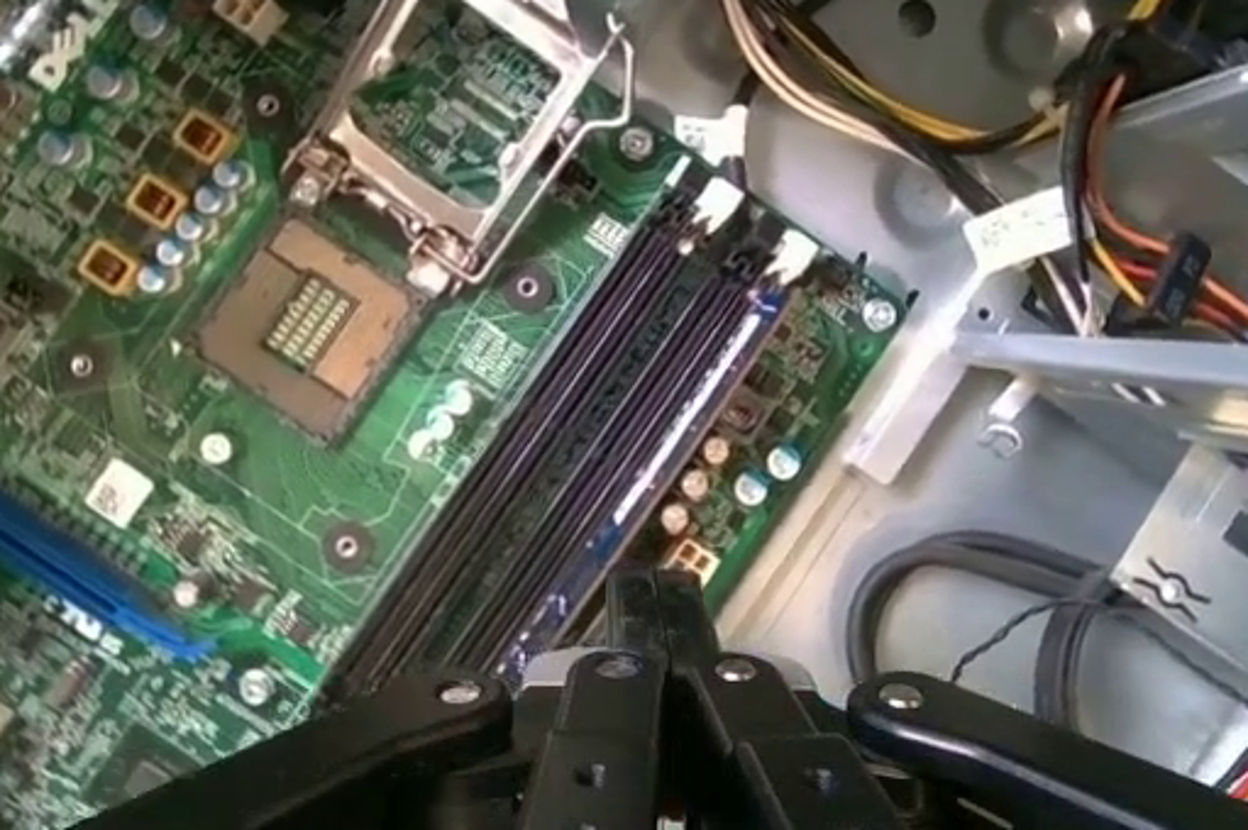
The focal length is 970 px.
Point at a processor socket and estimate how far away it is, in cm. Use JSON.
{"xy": [321, 328], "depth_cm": 22.6}
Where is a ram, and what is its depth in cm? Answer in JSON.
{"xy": [672, 440], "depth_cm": 21.7}
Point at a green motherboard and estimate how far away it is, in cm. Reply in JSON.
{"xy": [101, 340], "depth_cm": 22.4}
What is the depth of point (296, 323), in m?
0.226
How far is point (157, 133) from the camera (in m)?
0.225
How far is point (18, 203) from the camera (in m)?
0.223
